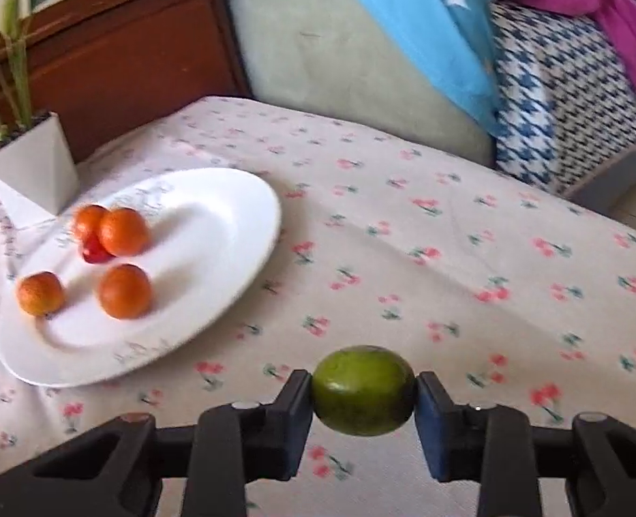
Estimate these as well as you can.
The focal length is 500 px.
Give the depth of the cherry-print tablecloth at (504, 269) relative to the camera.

Approximately 0.240 meters.

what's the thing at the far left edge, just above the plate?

a white angular pot with a green plant

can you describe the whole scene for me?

a dark gripper is holding a round green fruit over a table covered with a cherry-print cloth. on the left there's a white plate with a few small orange and red fruits on it, next to a potted plant. behind the table there's some brown wooden furniture, a pale green padded surface, and blue, patterned and magenta fabrics.

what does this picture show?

a gripper holding a green fruit above a cherry-patterned tablecloth, with a white plate of small orange and red fruits off to the left.

